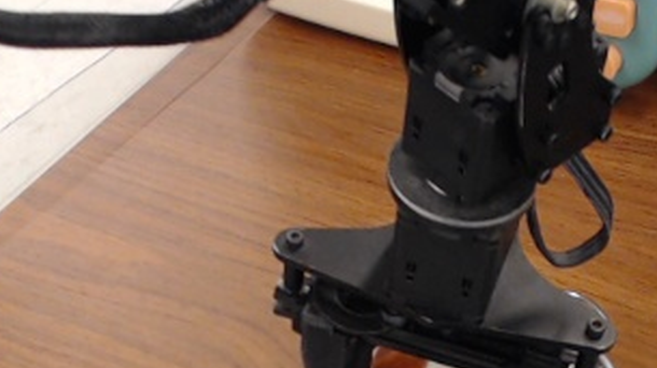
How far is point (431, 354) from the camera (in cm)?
39.4
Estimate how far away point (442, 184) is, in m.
0.336
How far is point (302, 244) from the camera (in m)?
0.381
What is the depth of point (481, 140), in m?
0.316
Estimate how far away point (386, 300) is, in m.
0.373
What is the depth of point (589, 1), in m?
0.293
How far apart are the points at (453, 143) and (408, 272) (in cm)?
5.0
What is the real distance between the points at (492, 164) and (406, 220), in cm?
3.5
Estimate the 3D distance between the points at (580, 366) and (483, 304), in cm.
3.8
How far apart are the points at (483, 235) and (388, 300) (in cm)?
4.2
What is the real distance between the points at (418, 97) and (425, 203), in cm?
2.7
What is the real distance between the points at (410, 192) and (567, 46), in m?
0.060
